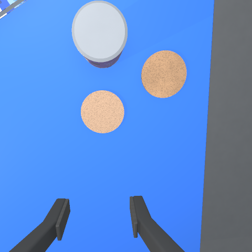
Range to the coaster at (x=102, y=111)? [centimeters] 35.0
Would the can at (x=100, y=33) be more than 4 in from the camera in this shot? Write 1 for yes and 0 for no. 1
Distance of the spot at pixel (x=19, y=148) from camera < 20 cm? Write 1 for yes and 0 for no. 0
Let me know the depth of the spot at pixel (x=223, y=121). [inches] 42.7
